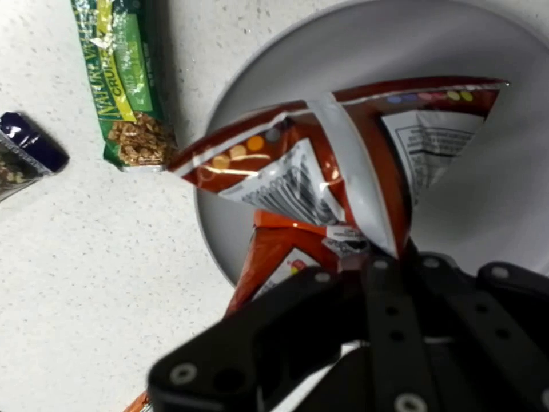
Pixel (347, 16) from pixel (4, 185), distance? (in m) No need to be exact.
Approximately 0.25 meters.
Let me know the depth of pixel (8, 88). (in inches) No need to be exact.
Approximately 11 inches.
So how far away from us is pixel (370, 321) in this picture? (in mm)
Approximately 94 millimeters.
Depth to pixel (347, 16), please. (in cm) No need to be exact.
Approximately 23 centimeters.
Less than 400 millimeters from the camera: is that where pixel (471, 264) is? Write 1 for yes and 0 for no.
1
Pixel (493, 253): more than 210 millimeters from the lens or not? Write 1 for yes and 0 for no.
1
